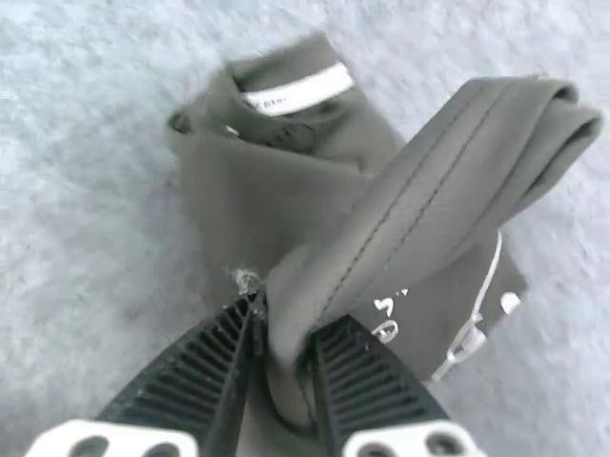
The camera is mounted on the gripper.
1. Which one's nearer, the surface at (223,22) or the surface at (78,429)?
The surface at (78,429).
2. Which object lies further away from the lens, the surface at (71,145) or the surface at (365,370)?
The surface at (71,145).
3. i need the depth for the surface at (166,259)
Measure in cm.
21.5 centimeters.
4. Say the depth of the surface at (546,437). Measure in cm.
24.0 centimeters.
5. What distance separates the surface at (480,72) from the camera? Measure in cm.
24.8 centimeters.
6. How far would I have to move to get from the surface at (78,429) to the surface at (546,437) in a straight line? Measure in cm.
25.5 centimeters.
